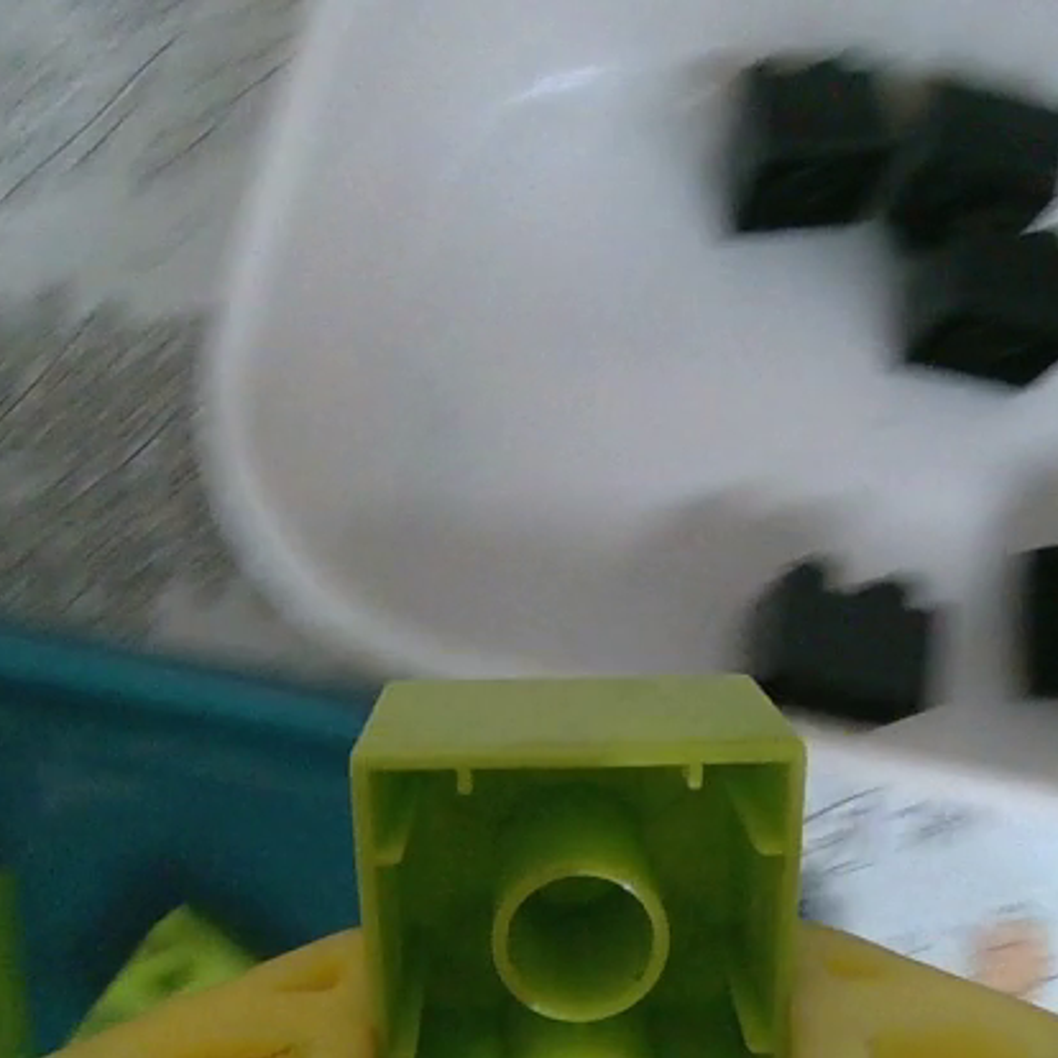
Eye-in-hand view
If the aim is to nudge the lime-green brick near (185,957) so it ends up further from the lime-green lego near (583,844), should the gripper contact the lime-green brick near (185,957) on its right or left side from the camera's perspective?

right

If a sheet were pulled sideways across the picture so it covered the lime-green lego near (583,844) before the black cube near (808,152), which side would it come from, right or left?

left

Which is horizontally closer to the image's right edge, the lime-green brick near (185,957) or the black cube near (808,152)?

the black cube

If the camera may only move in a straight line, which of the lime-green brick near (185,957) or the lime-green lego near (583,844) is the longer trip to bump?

the lime-green brick

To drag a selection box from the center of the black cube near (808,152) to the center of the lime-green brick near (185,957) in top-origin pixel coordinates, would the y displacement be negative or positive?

positive

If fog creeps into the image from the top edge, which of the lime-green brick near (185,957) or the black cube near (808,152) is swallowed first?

the black cube

